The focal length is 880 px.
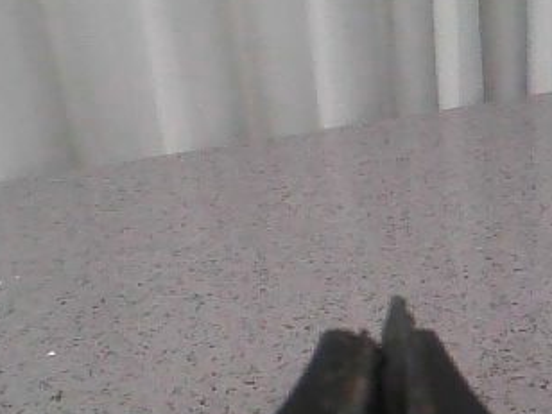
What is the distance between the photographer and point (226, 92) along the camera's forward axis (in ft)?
2.467

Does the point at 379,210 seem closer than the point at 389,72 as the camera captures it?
Yes

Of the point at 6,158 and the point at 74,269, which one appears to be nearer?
the point at 74,269

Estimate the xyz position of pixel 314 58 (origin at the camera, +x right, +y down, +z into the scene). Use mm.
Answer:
(32, -125, 738)

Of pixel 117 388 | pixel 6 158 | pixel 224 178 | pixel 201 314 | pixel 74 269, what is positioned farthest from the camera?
pixel 6 158

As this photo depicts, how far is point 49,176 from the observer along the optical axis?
0.744m

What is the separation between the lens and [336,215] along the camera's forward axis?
592 millimetres

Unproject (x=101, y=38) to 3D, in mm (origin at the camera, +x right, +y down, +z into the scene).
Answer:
(-137, -134, 722)

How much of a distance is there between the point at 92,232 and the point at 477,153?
0.940 ft

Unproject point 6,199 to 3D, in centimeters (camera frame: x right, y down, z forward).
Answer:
(-20.3, -0.6, 70.4)

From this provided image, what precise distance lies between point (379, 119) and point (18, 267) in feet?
1.089

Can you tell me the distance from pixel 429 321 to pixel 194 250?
18.3 cm

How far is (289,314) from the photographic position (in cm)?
48.6

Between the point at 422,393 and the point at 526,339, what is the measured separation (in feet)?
1.147

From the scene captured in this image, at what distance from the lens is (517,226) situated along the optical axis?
0.539 m

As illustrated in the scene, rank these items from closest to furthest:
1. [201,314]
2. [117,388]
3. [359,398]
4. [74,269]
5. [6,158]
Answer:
[359,398] < [117,388] < [201,314] < [74,269] < [6,158]

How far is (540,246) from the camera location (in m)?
0.510

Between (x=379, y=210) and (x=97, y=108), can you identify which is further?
(x=97, y=108)

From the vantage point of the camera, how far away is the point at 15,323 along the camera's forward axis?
52.5 cm

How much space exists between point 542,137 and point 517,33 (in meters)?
0.136

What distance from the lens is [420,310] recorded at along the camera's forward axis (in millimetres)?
468

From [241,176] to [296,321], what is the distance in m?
0.228

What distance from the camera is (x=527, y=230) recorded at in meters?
0.532
